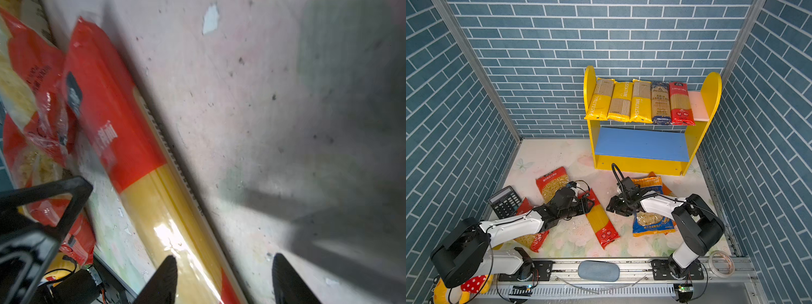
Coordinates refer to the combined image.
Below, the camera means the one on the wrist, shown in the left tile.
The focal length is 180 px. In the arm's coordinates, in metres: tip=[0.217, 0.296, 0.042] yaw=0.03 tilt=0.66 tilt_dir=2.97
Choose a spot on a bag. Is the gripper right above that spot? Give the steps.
Bag: at (137, 146)
Going straight down, the gripper lands at: (246, 232)
Error right in the picture ≈ -0.061 m
Error up in the picture ≈ 0.049 m
Picture right, in the arm's axes = (cos(yaw), sin(yaw)) = (cos(0.03), sin(0.03)) = (1.000, 0.030)
Picture up, in the arm's axes = (-sin(yaw), cos(yaw)) = (-0.030, 1.000)
Move = error right × picture right + error up × picture up = -0.061 × (1.000, 0.030) + 0.049 × (-0.030, 1.000) = (-0.062, 0.047) m
Goal = tip + move = (0.217, 0.296) + (-0.062, 0.047) = (0.155, 0.343) m
Length of the move = √((-0.062)² + 0.047²) = 0.078 m
Lined up (within 0.02 m)? 0.078 ≥ 0.02, so no
